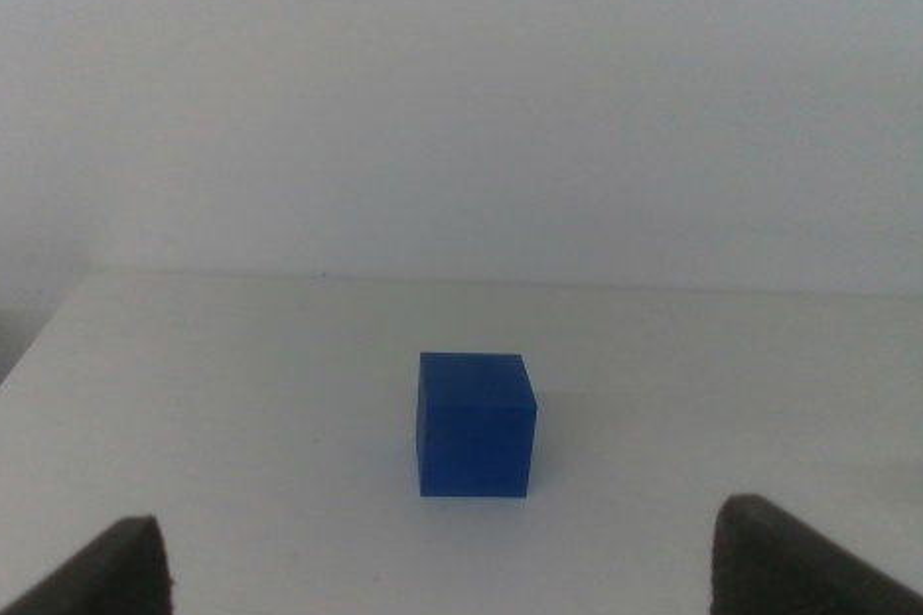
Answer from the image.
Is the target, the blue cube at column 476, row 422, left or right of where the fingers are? right
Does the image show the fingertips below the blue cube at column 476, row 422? yes
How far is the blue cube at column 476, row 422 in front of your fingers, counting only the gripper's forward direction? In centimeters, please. 25 centimeters
